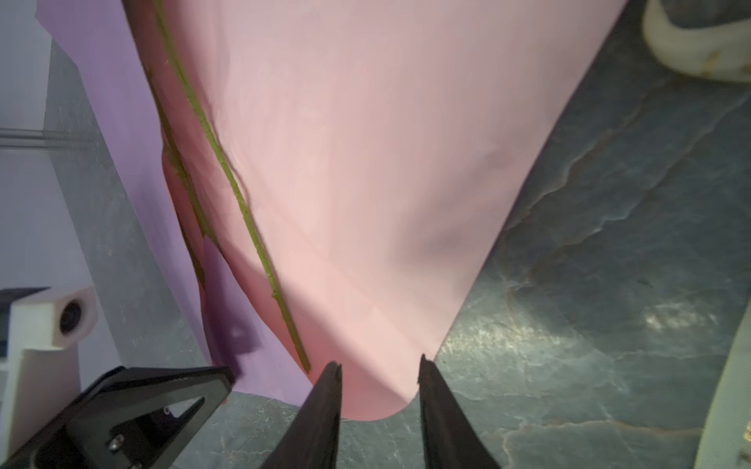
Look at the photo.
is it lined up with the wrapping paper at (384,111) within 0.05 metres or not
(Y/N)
N.
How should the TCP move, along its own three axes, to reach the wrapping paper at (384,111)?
0.005 metres right, 0.076 metres up, 0.083 metres forward.
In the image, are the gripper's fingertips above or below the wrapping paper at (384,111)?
Below.
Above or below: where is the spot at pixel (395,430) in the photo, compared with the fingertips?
Below.
